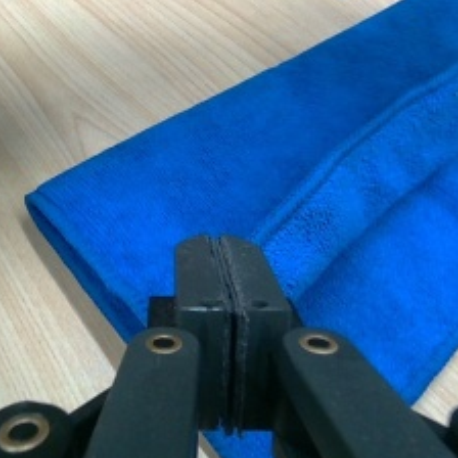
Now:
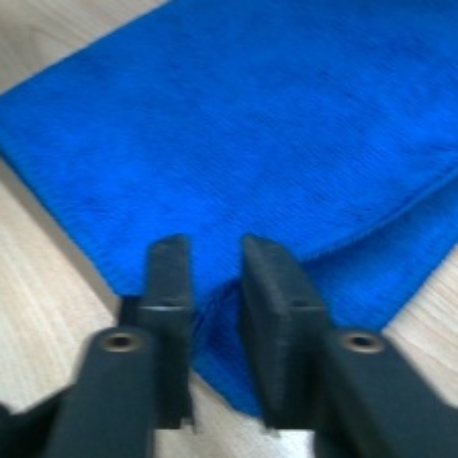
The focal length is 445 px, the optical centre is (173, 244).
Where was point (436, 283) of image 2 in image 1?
[438, 387]
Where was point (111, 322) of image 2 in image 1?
hidden
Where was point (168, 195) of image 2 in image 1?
hidden
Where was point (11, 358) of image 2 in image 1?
hidden
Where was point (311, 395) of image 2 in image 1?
on the gripper
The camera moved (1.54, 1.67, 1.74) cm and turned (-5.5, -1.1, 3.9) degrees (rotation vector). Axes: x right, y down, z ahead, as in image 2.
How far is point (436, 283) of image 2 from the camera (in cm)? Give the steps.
In image 1: (438, 387)
Lens distortion: small
With the camera's turn undone = (438, 387) rotated by (5.5, 1.1, -3.9) degrees = (451, 324)
Parallax in y = 324 - 283 = 41 px
Pixels from centre = 324 - 244 = 80 px
Depth = (focal length · move down - pixels from centre · move ahead) / parallax = (445 · 1.67 - 80 · 1.74) / 41 = (743.15 - 139.2) / 41 = 603.95 / 41 = 14.7 cm
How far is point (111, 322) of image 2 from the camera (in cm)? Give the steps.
In image 1: hidden, so can't triangulate
Depth by eye ≈ 14.1 cm
